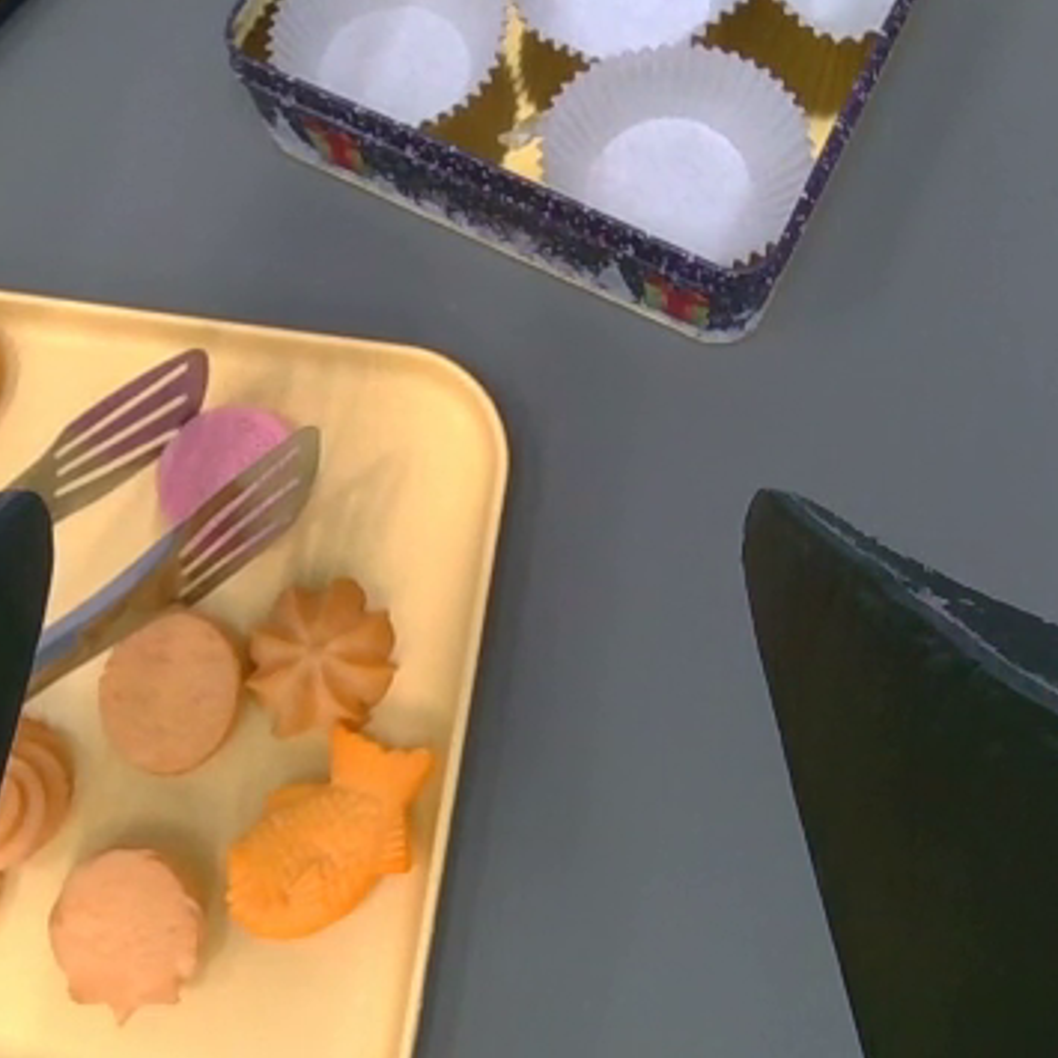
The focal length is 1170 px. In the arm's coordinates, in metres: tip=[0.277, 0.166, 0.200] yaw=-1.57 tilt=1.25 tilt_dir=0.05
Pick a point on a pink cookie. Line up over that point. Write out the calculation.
Pink cookie: at (222, 457)
Going straight down, the gripper lands at: (500, 674)
Gap right in the picture ≈ -0.080 m
Gap up in the picture ≈ 0.062 m
Picture right, in the arm's axes = (cos(yaw), sin(yaw)) = (cos(-1.57), sin(-1.57)) = (0.001, -1.000)
Picture up, in the arm's axes = (-sin(yaw), cos(yaw)) = (1.000, 0.001)
Move = gap right * picture right + gap up * picture up = -0.080 * (0.001, -1.000) + 0.062 * (1.000, 0.001) = (0.062, 0.080) m
Goal = tip + move = (0.277, 0.166) + (0.062, 0.080) = (0.339, 0.246) m
Length of the move = sqrt(0.062^2 + 0.080^2) = 0.101 m
Lined up before moving (within 0.02 m)? 0.101 >= 0.02, so no
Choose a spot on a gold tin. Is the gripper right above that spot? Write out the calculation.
Gold tin: at (487, 183)
Going straight down, the gripper lands at: (500, 674)
Gap right in the picture ≈ 0.002 m
Gap up in the picture ≈ 0.126 m
Picture right, in the arm's axes = (cos(yaw), sin(yaw)) = (cos(-1.57), sin(-1.57)) = (0.001, -1.000)
Picture up, in the arm's axes = (-sin(yaw), cos(yaw)) = (1.000, 0.001)
Move = gap right * picture right + gap up * picture up = 0.002 * (0.001, -1.000) + 0.126 * (1.000, 0.001) = (0.126, -0.002) m
Goal = tip + move = (0.277, 0.166) + (0.126, -0.002) = (0.403, 0.164) m
Length of the move = sqrt(0.126^2 + (-0.002)^2) = 0.126 m
Lined up (within 0.02 m)? 0.126 >= 0.02, so no
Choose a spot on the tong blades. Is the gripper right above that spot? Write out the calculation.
Tong blades: at (251, 517)
Going straight down, the gripper lands at: (500, 674)
Gap right in the picture ≈ -0.068 m
Gap up in the picture ≈ 0.042 m
Picture right, in the arm's axes = (cos(yaw), sin(yaw)) = (cos(-1.57), sin(-1.57)) = (0.001, -1.000)
Picture up, in the arm's axes = (-sin(yaw), cos(yaw)) = (1.000, 0.001)
Move = gap right * picture right + gap up * picture up = -0.068 * (0.001, -1.000) + 0.042 * (1.000, 0.001) = (0.042, 0.068) m
Goal = tip + move = (0.277, 0.166) + (0.042, 0.068) = (0.319, 0.234) m
Length of the move = sqrt(0.042^2 + 0.068^2) = 0.080 m
Lined up (within 0.02 m)? 0.080 >= 0.02, so no
